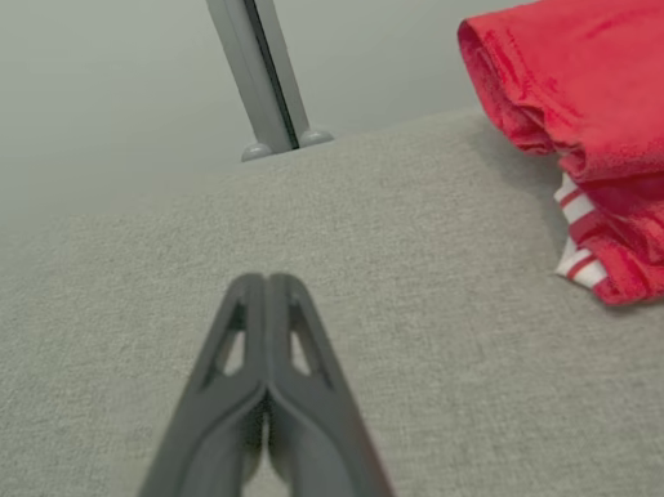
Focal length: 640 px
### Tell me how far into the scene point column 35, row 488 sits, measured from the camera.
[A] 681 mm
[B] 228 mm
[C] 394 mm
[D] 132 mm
[B] 228 mm

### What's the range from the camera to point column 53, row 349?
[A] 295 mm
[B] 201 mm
[A] 295 mm

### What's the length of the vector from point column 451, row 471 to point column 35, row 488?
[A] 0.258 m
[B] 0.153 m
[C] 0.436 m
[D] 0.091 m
[B] 0.153 m

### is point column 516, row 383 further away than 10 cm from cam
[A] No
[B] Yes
[B] Yes

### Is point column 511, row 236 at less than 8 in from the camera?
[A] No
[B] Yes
[A] No

